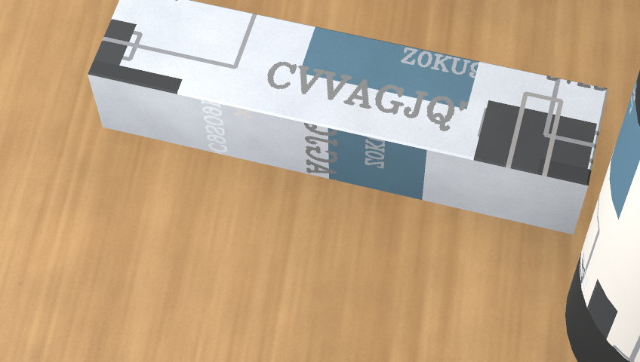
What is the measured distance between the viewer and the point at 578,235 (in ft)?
1.861

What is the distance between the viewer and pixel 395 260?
22.17 inches

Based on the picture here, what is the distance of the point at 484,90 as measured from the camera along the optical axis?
553 mm

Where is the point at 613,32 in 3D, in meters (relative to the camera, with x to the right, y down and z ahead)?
(0.132, -0.066, 0.618)

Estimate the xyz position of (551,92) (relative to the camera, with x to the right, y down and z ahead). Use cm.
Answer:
(9.3, -3.6, 55.2)

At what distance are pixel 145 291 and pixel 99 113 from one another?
0.270 ft

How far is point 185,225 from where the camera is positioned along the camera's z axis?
0.573m

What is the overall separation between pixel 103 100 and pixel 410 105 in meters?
0.129

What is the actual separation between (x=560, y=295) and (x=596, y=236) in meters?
0.079

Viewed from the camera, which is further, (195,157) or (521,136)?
(195,157)

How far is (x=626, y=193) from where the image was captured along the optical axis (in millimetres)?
434

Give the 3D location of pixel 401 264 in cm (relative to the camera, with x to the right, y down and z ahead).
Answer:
(3.3, 3.4, 56.2)

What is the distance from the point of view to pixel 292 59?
1.846 feet

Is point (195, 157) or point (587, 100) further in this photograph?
point (195, 157)

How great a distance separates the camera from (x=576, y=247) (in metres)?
0.564

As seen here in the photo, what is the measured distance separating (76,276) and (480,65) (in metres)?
0.185

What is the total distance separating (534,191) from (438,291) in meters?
0.056

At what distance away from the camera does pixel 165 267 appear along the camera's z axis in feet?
1.848

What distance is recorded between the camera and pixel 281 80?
558mm
